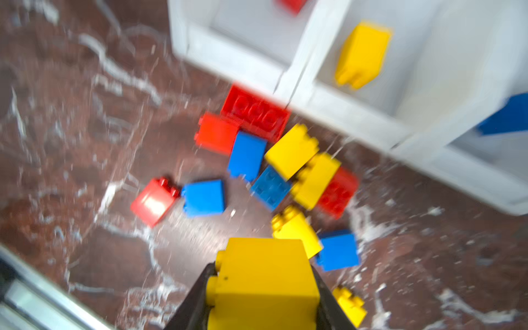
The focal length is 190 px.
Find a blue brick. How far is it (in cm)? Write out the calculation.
Pixel: (270, 188)
Opposite edges: (258, 177), (282, 199)
Apparent size = √((282 - 258)² + (199 - 177)²) = 33 px
Actual size ≈ 3.2 cm
Distance from the camera = focal length × actual size / apparent size = 190 × 3.2 / 33 = 18.4 cm
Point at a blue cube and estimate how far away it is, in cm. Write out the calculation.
Pixel: (250, 146)
Opposite edges: (241, 175), (252, 135)
Apparent size = √((252 - 241)² + (175 - 135)²) = 41 px
Actual size ≈ 4.0 cm
Distance from the camera = focal length × actual size / apparent size = 190 × 4.0 / 41 = 18.5 cm
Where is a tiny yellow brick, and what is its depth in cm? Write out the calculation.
Pixel: (314, 176)
Opposite edges: (298, 202), (328, 154)
Apparent size = √((328 - 298)² + (202 - 154)²) = 57 px
Actual size ≈ 5.1 cm
Distance from the camera = focal length × actual size / apparent size = 190 × 5.1 / 57 = 17.0 cm
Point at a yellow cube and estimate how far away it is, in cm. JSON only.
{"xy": [360, 64], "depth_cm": 17.0}
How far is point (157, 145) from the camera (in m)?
0.209
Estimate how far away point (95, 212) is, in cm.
21.1
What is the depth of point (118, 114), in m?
0.209
